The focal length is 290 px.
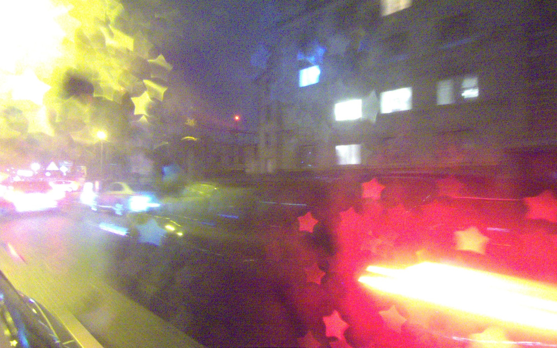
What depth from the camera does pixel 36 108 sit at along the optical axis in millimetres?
20664

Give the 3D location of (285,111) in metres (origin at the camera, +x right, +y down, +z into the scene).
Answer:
(0.91, -4.74, 22.86)

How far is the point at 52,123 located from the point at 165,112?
27.6 ft

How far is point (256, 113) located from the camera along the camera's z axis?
36.0 metres

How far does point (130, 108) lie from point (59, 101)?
4844mm

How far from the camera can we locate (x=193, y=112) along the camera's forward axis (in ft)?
53.3

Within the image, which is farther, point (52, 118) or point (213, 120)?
point (52, 118)

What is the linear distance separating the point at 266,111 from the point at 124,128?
15324 millimetres

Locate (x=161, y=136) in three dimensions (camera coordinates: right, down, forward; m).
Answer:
(-21.97, -6.83, 56.19)

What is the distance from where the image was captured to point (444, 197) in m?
1.59

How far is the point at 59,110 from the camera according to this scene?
21383 millimetres

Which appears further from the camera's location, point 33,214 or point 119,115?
point 119,115

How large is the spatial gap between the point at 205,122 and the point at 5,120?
278 ft

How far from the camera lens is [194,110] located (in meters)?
17.5

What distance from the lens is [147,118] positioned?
24070 mm

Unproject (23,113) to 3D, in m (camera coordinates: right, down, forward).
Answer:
(-21.30, -4.91, 24.57)

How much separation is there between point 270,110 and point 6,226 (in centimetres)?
2618

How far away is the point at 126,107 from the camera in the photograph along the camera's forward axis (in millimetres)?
23684

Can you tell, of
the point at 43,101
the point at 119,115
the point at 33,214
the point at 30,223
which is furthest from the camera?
the point at 119,115

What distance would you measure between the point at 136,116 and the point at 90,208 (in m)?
15.2

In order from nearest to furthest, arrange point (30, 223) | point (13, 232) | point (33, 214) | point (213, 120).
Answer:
point (13, 232) < point (30, 223) < point (33, 214) < point (213, 120)

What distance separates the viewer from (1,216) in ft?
36.6

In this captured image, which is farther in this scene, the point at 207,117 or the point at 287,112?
the point at 287,112
